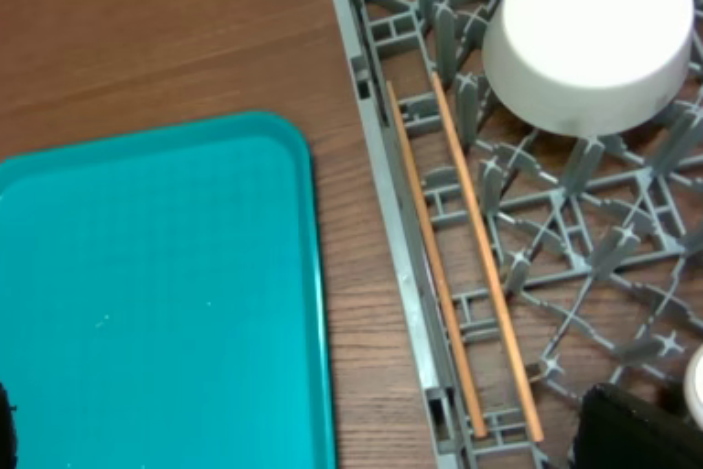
What's the approach-axis offset to the small white cup @ x=588, y=33 from the fingertips? Use a full sentence. Answer: Ignoring sideways offset, the small white cup @ x=588, y=33 is ahead of the fingertips along the gripper's axis by 26.3 cm.
How far sideways must you move the gripper to be aligned with the small white cup @ x=588, y=33? Use a full sentence. Answer: The TCP must translate sideways to align with the small white cup @ x=588, y=33, by 16.1 cm to the right.
